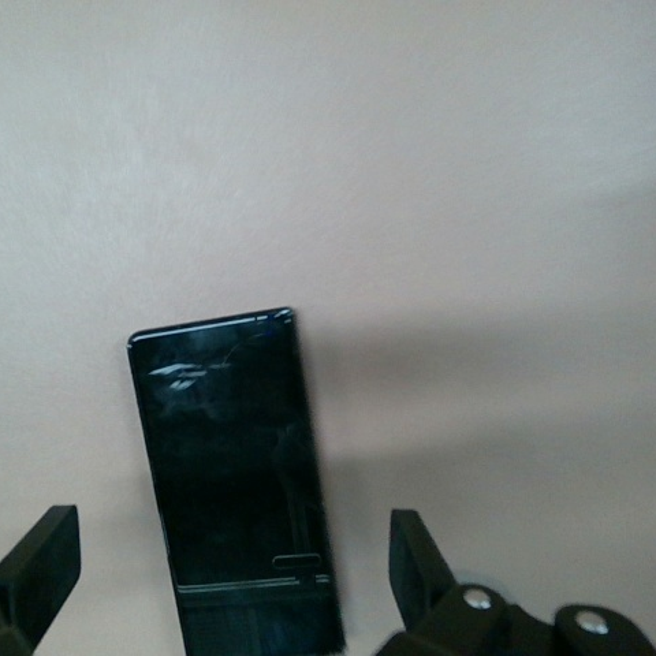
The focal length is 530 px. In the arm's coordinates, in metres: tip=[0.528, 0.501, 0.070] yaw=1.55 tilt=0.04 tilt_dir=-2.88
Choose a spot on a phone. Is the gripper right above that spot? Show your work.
Phone: pixel (238, 479)
Spot straight below the gripper: (249, 453)
Offset right in the picture ≈ -0.005 m
Offset up in the picture ≈ -0.012 m
Picture right, in the arm's axes = (cos(yaw), sin(yaw)) = (cos(1.55), sin(1.55)) = (0.021, 1.000)
Picture up, in the arm's axes = (-sin(yaw), cos(yaw)) = (-1.000, 0.021)
Move = offset right × picture right + offset up × picture up = -0.005 × (0.021, 1.000) + (-0.012) × (-1.000, 0.021) = (0.012, -0.005) m
Target = tip + move = (0.528, 0.501) + (0.012, -0.005) = (0.540, 0.496) m
Length of the move = √(0.012² + (-0.005)²) = 0.013 m
Lined up (within 0.02 m)? 0.013 < 0.02, so yes
